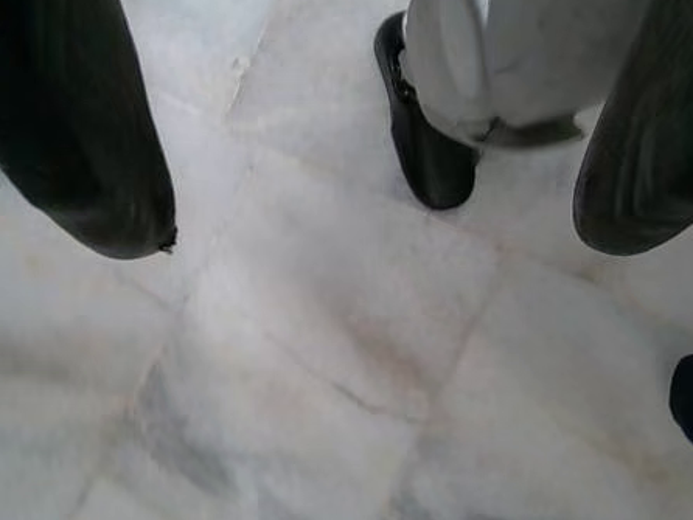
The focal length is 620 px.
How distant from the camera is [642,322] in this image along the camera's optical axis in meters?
0.617

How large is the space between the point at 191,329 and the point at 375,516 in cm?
26.7

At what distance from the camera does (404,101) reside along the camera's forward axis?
590 mm

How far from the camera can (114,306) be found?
637 millimetres

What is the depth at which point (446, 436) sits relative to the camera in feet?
2.044

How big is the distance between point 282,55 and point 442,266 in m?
0.261

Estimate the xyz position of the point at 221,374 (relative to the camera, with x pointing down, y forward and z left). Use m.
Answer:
(0.117, 0.633, 0.127)

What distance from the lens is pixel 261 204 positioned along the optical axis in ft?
2.064

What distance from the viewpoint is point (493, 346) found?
62.2cm

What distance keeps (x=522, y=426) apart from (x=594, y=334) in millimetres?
117

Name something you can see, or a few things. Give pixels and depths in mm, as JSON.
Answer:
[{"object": "marble floor", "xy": [328, 430], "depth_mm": 628}]

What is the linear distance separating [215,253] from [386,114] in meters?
0.219

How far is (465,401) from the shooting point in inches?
24.51

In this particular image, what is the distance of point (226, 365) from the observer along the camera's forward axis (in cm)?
63.3

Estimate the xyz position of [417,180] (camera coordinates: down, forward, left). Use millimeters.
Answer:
(-77, 614, -70)
